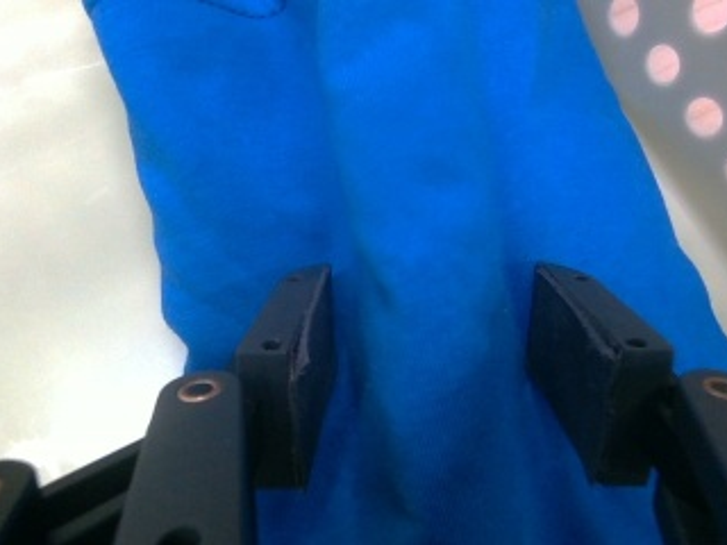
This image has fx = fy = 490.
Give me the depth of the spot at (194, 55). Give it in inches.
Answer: 4.2 in
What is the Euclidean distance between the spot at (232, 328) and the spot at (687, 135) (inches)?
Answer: 4.3 in
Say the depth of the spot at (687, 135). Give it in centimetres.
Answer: 11.0 cm
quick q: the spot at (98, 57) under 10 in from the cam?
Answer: yes
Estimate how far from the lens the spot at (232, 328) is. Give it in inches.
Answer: 3.9 in
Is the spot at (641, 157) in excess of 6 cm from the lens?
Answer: yes
